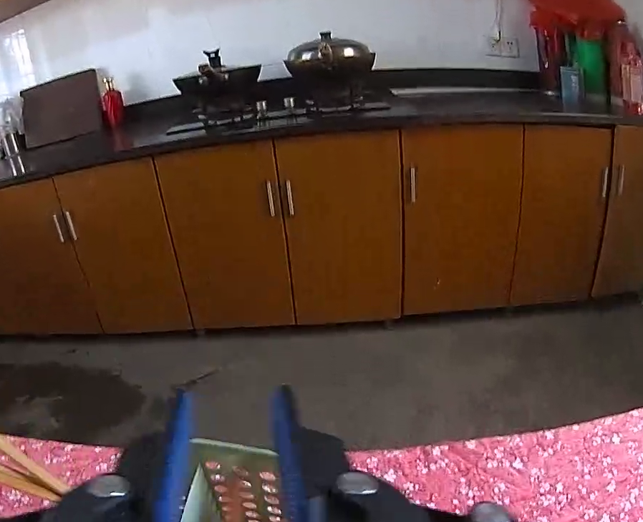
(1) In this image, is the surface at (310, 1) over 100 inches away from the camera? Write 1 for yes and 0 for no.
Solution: 0
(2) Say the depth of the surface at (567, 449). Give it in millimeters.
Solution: The surface at (567, 449) sits about 364 millimeters away.
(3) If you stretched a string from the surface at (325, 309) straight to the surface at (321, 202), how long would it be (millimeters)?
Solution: The distance is about 391 millimeters.
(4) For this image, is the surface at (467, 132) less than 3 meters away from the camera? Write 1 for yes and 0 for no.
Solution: 1
